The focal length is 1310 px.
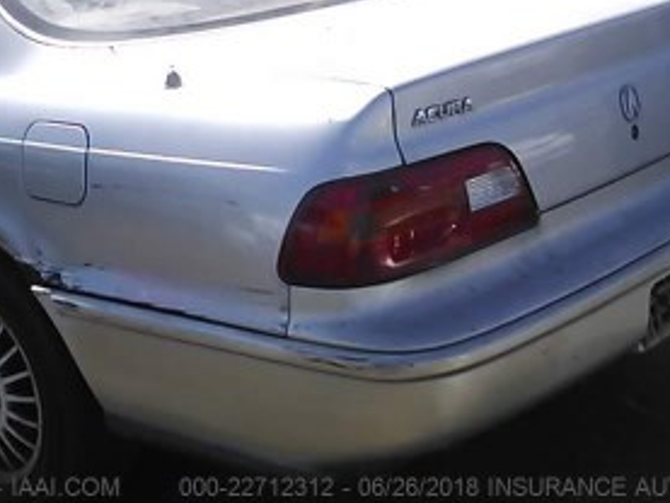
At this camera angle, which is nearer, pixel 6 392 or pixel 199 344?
pixel 199 344

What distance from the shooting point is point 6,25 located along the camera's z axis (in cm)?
307

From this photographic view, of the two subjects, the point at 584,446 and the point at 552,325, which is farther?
the point at 584,446

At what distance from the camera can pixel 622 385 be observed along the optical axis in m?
3.94

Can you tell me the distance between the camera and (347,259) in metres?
2.50

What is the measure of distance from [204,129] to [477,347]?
679mm

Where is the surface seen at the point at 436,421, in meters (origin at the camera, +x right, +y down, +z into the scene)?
(0.19, 0.32, 2.54)

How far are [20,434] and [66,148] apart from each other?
2.70ft

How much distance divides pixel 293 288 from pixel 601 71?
0.96 m

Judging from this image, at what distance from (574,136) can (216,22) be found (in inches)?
34.2

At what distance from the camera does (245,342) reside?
2.57 meters

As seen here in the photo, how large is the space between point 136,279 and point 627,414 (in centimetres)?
164

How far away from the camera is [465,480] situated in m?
3.47

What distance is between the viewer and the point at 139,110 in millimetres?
2720

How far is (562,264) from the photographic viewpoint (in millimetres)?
2807

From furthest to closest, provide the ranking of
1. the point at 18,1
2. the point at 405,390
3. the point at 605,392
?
the point at 605,392, the point at 18,1, the point at 405,390

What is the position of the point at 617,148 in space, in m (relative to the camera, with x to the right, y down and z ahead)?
(0.63, -0.23, 3.04)

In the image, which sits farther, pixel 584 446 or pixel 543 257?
pixel 584 446

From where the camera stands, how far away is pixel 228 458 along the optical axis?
108 inches

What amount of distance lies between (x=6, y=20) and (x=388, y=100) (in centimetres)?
107

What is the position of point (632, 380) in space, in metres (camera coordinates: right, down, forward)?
(0.85, 0.37, 3.98)

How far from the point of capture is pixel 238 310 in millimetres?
2584

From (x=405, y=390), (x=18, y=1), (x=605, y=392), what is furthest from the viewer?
(x=605, y=392)
